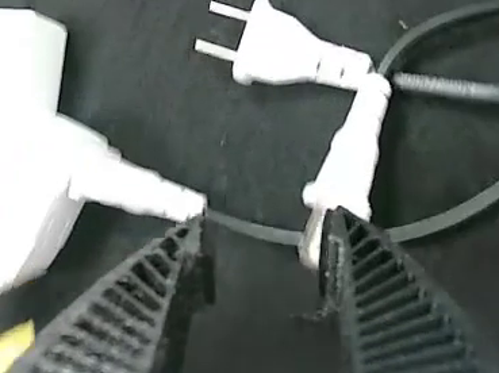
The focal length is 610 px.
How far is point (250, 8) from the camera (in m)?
0.19
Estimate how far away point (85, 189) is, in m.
0.18
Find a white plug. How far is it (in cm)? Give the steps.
Position in the image: (277, 53)
Edge pixels: (265, 82), (298, 22)
Span in the image = sqrt((298 - 265)^2 + (82 - 22)^2) = 68 px
True span ≈ 2.1 cm
Depth = focal length * true span / span in the image = 610 * 2.1 / 68 = 18.8 cm
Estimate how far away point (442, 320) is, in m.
0.10
